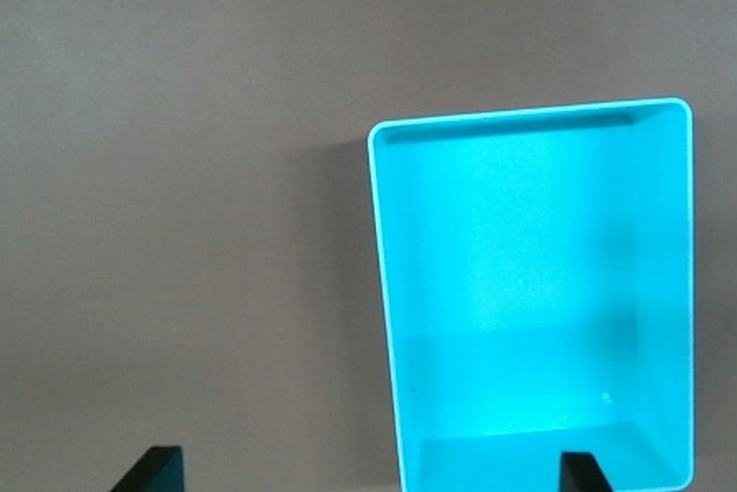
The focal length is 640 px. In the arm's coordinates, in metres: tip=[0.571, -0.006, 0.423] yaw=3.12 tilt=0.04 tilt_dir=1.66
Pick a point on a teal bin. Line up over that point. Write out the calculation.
Teal bin: at (535, 227)
Going straight down, the gripper lands at: (401, 223)
Gap right in the image ≈ 0.124 m
Gap up in the image ≈ -0.006 m
Image right, in the arm's axes = (cos(yaw), sin(yaw)) = (cos(3.12), sin(3.12)) = (-1.000, 0.022)
Image up, in the arm's axes = (-sin(yaw), cos(yaw)) = (-0.022, -1.000)
Move = gap right · image right + gap up · image up = 0.124 · (-1.000, 0.022) + (-0.006) · (-0.022, -1.000) = (-0.124, 0.009) m
Goal = tip + move = (0.571, -0.006) + (-0.124, 0.009) = (0.447, 0.003) m
Distance to move = √((-0.124)² + 0.009²) = 0.124 m
Lined up to begin with (within 0.02 m)? 0.124 ≥ 0.02, so no
